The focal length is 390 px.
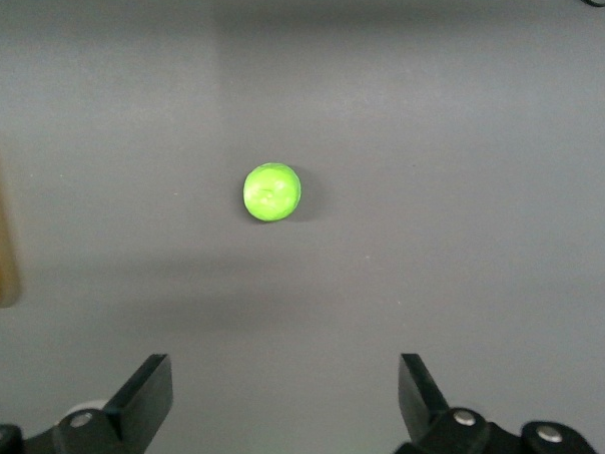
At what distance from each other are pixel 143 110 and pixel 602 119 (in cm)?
63.2

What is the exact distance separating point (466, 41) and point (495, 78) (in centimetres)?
6.3

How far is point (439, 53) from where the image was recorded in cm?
51.5

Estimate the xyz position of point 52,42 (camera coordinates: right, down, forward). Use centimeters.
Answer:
(-33.4, -24.6, 51.6)

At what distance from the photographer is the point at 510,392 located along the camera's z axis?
614 millimetres

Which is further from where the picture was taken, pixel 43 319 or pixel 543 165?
pixel 43 319

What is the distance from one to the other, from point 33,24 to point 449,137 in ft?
1.897

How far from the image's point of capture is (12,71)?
0.524 meters

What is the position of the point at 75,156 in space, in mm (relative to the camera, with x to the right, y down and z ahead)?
(-321, -99, 546)

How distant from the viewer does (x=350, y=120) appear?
21.00 inches

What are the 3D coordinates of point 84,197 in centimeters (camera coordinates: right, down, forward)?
(-31.5, -4.2, 55.7)

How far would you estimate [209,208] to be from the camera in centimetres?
55.9

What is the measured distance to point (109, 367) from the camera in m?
0.611

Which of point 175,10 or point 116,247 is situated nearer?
point 175,10

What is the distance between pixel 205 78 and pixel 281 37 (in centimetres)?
11.5

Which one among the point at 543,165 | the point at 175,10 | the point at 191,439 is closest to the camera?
the point at 175,10

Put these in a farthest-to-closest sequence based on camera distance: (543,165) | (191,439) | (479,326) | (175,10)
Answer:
1. (191,439)
2. (479,326)
3. (543,165)
4. (175,10)

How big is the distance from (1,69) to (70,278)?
302 mm

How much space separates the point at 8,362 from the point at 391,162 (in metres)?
0.671

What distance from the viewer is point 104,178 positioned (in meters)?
0.551

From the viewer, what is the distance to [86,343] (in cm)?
60.3

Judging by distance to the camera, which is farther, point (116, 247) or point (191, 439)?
point (191, 439)

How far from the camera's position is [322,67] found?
520 mm
